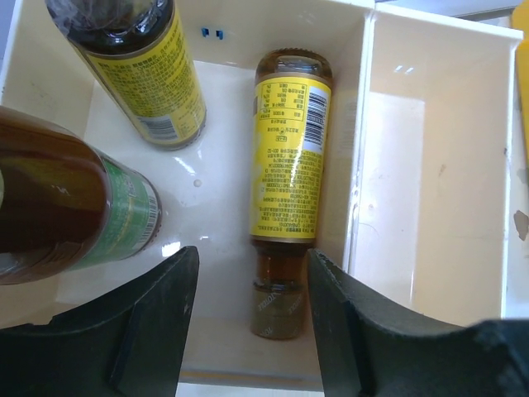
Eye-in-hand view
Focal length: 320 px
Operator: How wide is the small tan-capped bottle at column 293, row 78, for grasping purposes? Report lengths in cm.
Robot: 3.6
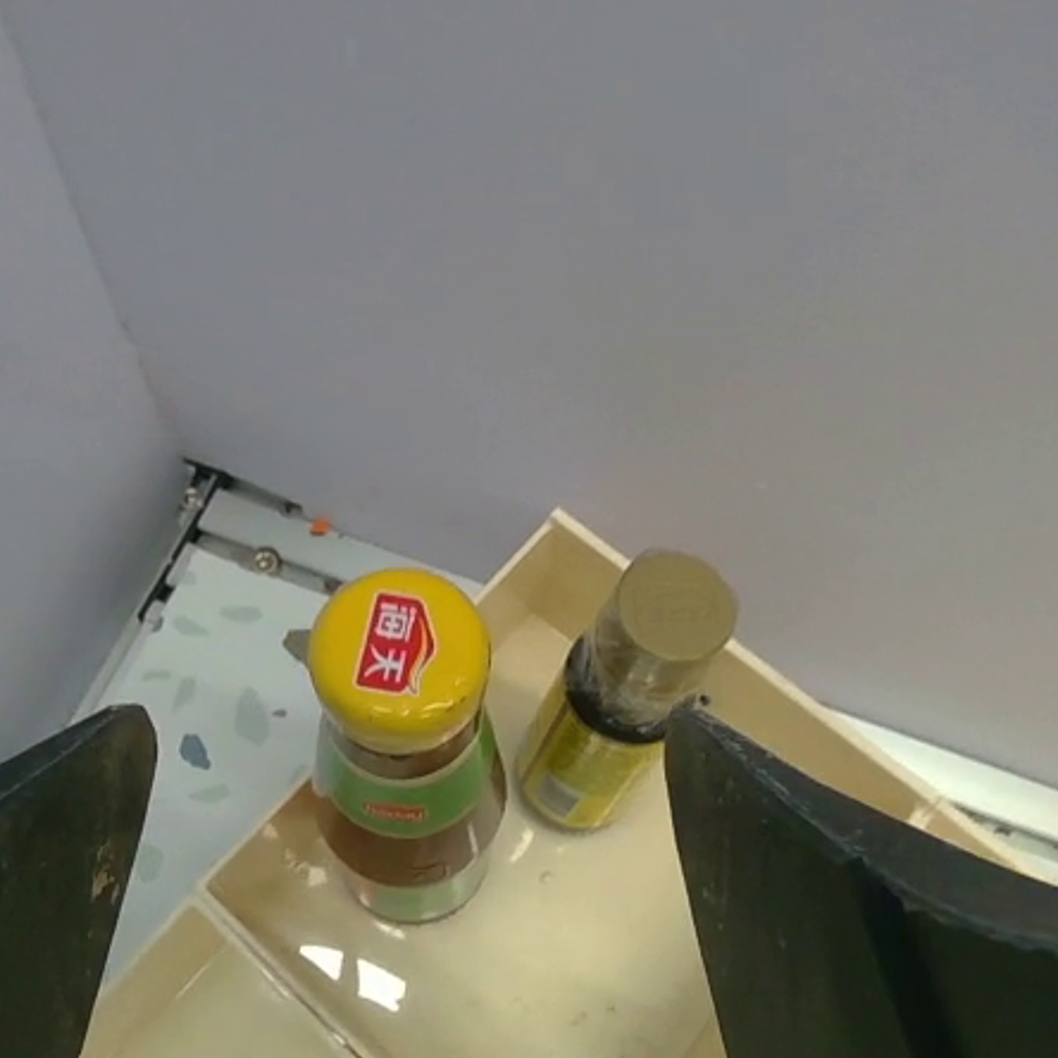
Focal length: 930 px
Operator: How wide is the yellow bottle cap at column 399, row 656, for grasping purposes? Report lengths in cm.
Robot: 3.2
